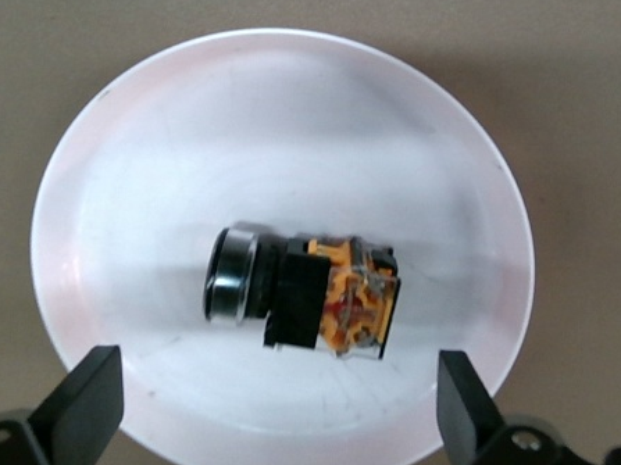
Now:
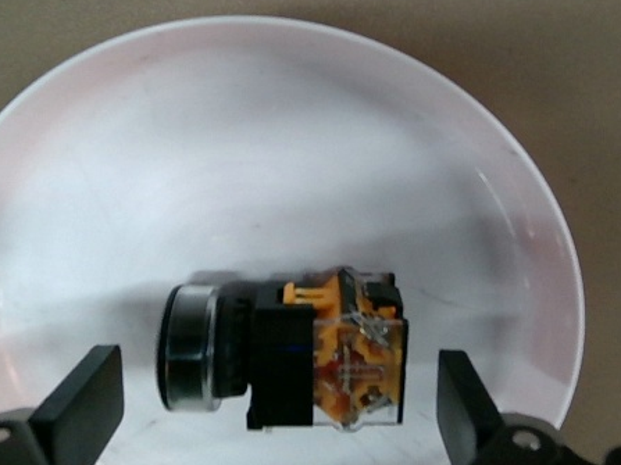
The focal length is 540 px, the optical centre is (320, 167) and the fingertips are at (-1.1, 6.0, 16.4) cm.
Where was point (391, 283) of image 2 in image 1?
[389, 254]
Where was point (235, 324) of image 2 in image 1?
[268, 263]
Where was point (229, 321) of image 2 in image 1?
[265, 260]
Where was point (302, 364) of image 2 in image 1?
[316, 300]
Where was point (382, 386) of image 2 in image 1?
[372, 328]
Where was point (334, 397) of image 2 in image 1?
[334, 330]
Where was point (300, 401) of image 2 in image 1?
[308, 330]
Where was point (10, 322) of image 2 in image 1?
[84, 238]
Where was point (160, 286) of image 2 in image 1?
[207, 228]
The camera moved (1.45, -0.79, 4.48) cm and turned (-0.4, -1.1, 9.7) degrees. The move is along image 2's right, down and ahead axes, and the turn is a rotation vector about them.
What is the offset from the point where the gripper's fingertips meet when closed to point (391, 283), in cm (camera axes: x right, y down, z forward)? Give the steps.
Same point in image 1: (389, 254)
Lens distortion: small
Without the rotation = (389, 254) rotated by (0.4, 1.1, -9.7) degrees = (413, 237)
Parallax in y = 237 - 283 = -46 px
Pixels from centre = 237 - 167 = 70 px
Depth = (focal length * move down - pixels from centre * move ahead) / parallax = (540 * (-0.79) - 70 * 4.48) / (-46) = (-426.6 - 313.6) / (-46) = -740.2 / (-46) = 16.1 cm
Right of the camera = (x - centre x) * depth / focal length = (391 - 320) * 16.1 / 540 = 2.1 cm
Down from the camera = (y - centre y) * depth / focal length = (283 - 167) * 16.1 / 540 = 3.5 cm
Offset = (right, down, depth) - fingertips = (2.1, 3.5, 16.1) - (-1.1, 6.0, 16.4) = (3.2, -2.5, -0.3) cm
Between the fingers? no
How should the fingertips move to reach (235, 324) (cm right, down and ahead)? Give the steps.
Same point in image 1: (268, 263)
Lens distortion: small
Without the rotation = (268, 263) rotated by (0.4, 1.1, -9.7) degrees = (295, 265)
Parallax in x = 295 - 235 = 60 px
Pixels from centre = 295 - 320 = -25 px
Depth = (focal length * move right - pixels from centre * move ahead) / parallax = (540 * 1.45 - (-25) * 4.48) / 60 = (783 - (-112)) / 60 = 895 / 60 = 14.9 cm
Right of the camera = (x - centre x) * depth / focal length = (235 - 320) * 14.9 / 540 = -2.3 cm
Down from the camera = (y - centre y) * depth / focal length = (324 - 167) * 14.9 / 540 = 4.3 cm
Offset = (right, down, depth) - fingertips = (-2.3, 4.3, 14.9) - (-1.1, 6.0, 16.4) = (-1.2, -1.7, -1.5) cm
Between the fingers? maybe
